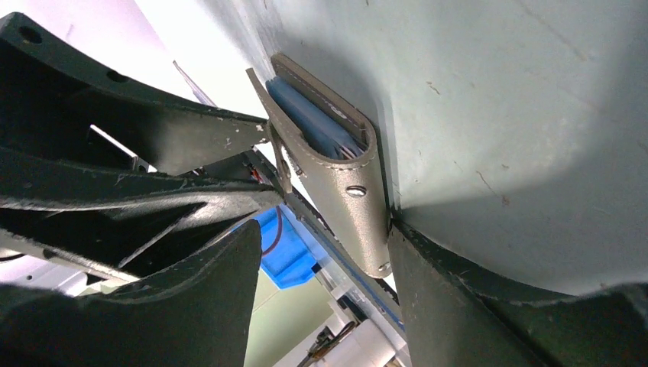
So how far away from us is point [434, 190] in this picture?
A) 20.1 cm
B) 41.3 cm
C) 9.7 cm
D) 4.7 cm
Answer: C
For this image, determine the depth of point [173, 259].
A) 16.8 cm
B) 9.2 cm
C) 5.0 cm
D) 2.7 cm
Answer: A
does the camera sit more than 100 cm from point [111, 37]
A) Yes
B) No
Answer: B
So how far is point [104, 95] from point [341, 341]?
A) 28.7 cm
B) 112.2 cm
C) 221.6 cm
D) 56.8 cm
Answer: D
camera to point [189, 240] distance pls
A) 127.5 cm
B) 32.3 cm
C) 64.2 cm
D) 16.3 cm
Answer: D
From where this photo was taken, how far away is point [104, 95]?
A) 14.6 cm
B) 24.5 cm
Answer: A
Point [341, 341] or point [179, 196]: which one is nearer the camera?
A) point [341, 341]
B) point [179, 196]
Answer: B
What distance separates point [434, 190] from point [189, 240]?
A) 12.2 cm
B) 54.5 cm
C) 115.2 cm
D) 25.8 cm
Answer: A
